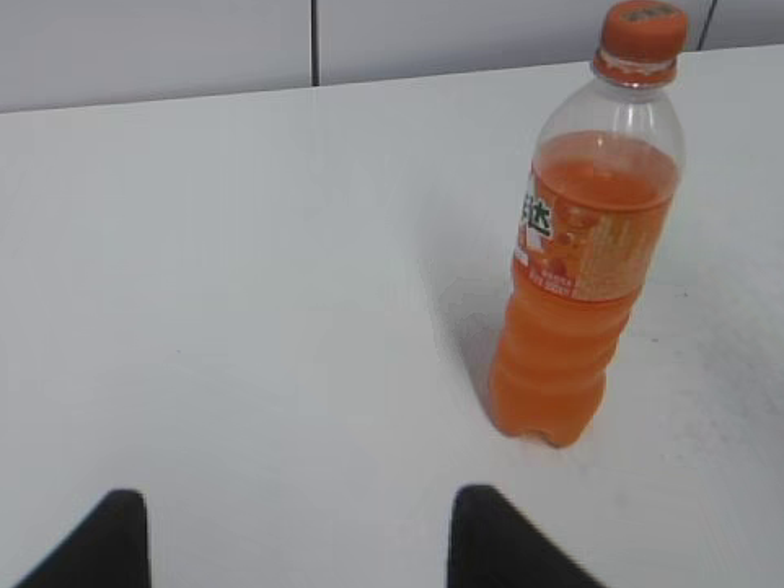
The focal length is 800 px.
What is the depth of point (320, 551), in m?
0.390
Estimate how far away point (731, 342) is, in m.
0.479
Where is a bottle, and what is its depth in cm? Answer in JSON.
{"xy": [582, 258], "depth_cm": 34.8}
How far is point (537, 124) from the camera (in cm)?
66.4
